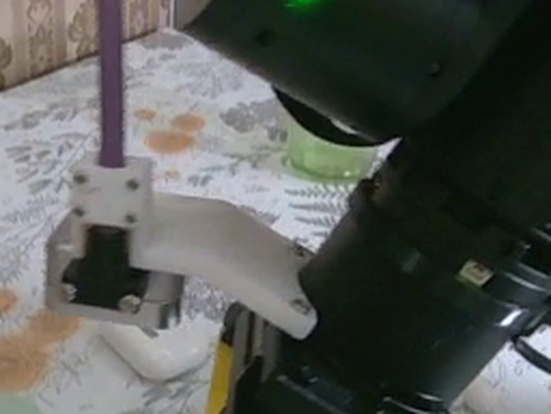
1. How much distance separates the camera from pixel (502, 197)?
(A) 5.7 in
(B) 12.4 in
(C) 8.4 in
(C)
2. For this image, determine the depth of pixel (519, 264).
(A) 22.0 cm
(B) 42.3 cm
(A)
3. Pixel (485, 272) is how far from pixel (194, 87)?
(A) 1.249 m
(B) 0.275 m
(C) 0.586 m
(C)
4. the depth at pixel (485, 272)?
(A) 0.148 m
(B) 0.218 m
(B)
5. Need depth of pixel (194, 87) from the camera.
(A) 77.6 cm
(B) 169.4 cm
(A)
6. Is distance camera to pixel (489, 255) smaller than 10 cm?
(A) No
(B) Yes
(A)
